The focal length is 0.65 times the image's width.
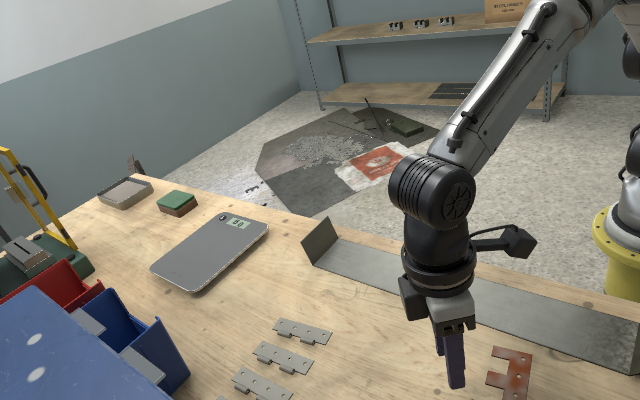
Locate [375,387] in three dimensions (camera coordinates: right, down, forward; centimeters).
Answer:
(7.3, 24.7, 55.4)

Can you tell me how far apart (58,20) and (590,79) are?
369.9 centimetres

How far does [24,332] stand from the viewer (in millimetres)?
337

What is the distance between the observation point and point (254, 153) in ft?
11.776

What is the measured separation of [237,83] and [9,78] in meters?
1.852

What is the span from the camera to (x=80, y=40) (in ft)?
9.670

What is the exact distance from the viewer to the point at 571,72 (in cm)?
304.0

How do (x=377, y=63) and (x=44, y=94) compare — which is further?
(x=377, y=63)

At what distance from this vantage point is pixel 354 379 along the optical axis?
22.49 inches

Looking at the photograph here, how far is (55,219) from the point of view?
0.893 metres

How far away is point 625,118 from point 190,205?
2.826 m

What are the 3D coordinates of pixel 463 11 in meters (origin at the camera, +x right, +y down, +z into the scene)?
(1.110, -1.458, 3.254)

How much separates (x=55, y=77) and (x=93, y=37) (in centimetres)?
40.0

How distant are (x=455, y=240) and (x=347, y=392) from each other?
30.0cm

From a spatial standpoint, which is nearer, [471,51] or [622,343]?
[622,343]

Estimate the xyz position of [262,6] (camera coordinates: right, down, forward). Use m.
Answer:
(-0.565, -1.901, 4.135)

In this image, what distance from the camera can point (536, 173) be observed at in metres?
2.404

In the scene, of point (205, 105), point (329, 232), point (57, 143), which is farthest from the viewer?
point (205, 105)

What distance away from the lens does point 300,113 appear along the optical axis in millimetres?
4151

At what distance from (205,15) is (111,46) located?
91.0 centimetres

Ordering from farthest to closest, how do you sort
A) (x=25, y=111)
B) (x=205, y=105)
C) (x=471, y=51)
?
(x=205, y=105) > (x=471, y=51) > (x=25, y=111)

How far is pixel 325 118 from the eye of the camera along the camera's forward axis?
12.710 feet
